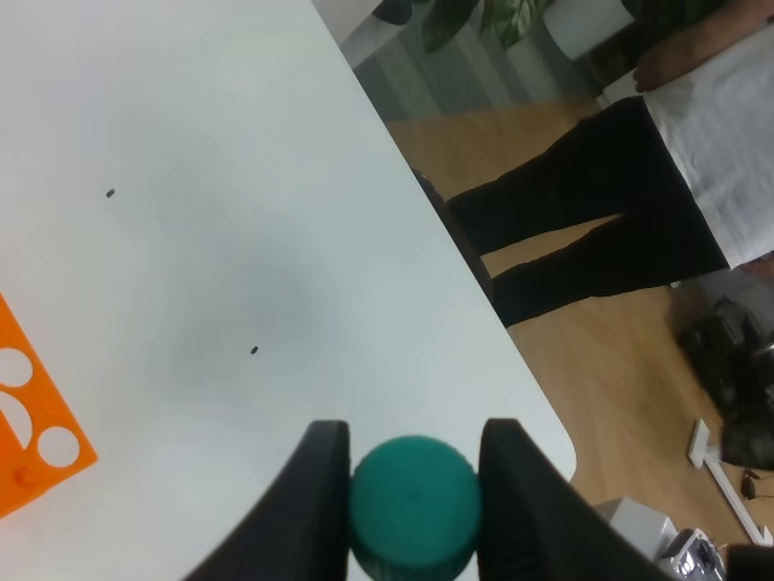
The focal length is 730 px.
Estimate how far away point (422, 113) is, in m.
2.756
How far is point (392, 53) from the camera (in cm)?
277.5
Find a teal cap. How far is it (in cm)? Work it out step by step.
Location: (415, 493)
Edge pixels: (350, 508), (480, 508)
Apparent size = 480 - 350 = 130 px
Real size ≈ 1.9 cm
Depth = focal length · real size / apparent size = 730 · 1.9 / 130 = 10.7 cm
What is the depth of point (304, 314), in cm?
59.7
